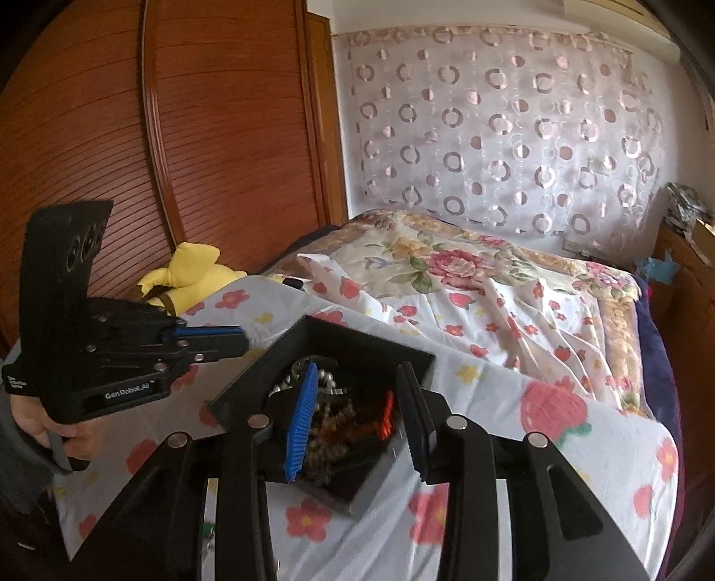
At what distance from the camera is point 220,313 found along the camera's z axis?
36.7 centimetres

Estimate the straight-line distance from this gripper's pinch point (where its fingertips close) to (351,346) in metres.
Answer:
0.10

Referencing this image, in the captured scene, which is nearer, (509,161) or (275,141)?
(275,141)

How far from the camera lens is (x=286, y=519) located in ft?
0.49

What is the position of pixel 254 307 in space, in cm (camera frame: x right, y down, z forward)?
(-14.4, 0.8, 37.1)

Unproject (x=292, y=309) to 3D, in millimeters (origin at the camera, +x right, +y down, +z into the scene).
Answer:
(-84, 10, 360)

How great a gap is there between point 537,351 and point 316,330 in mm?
558

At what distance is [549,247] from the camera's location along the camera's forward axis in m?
1.53

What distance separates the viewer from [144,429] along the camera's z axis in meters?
0.20

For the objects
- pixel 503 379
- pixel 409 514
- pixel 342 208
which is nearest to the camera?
pixel 409 514

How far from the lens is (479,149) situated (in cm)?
147.1

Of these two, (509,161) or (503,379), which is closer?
(503,379)

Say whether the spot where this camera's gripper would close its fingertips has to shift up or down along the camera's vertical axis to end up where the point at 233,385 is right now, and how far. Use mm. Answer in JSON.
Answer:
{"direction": "down", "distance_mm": 28}

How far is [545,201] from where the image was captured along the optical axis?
4.563ft

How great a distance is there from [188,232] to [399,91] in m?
1.68

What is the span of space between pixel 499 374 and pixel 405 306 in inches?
21.42

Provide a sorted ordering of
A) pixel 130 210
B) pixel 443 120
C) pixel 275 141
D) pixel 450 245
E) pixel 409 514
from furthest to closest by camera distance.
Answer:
pixel 443 120 → pixel 450 245 → pixel 275 141 → pixel 130 210 → pixel 409 514

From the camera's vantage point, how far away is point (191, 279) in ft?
2.00

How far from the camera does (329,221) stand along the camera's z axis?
4.364 ft

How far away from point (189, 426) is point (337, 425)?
0.15m

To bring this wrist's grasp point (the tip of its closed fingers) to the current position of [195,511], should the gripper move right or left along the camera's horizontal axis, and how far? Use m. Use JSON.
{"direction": "left", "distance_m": 0.044}

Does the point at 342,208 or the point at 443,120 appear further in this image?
the point at 342,208

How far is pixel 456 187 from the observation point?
1.71 meters

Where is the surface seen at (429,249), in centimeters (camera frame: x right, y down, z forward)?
(29.2, -20.8, 105.6)

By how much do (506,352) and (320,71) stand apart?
6.892 ft

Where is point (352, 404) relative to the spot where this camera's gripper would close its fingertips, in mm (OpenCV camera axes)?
(-4, 47, 82)

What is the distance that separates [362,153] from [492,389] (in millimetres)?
2118
